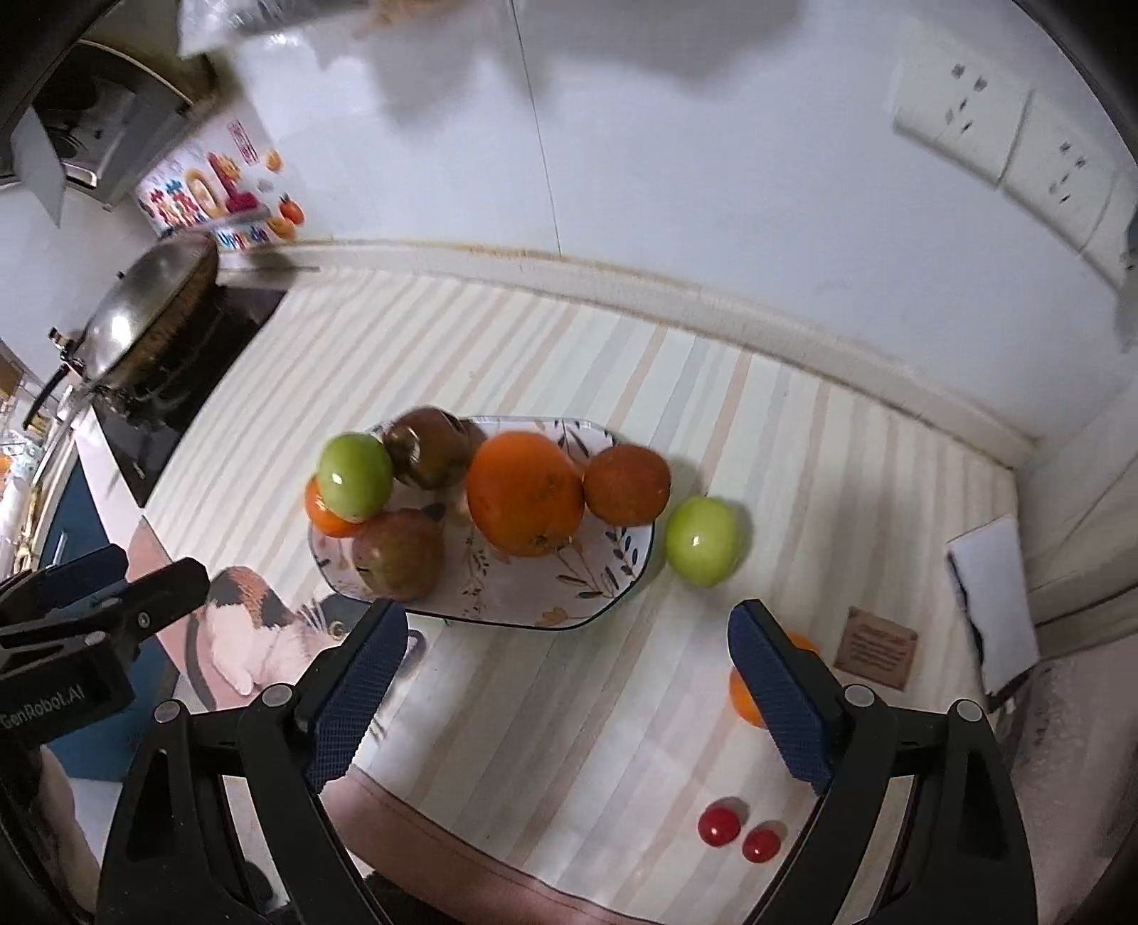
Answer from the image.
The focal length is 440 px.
- Looking from the camera, on which side of the dark orange at (x=626, y=483) would you find the green apple, right or left?
- left
- If I pad the canvas so the green apple ends up centred, which side needs the extra padding, left or right?
- left
- Suppose a haze effect is added that grows stronger toward the top of the picture; which of the green apple or the brown card at (x=875, y=647) looks hazier?
- the green apple
- If the image is read out row by row starting from the top, is the brown card at (x=875, y=647) reached after the green apple?
- yes
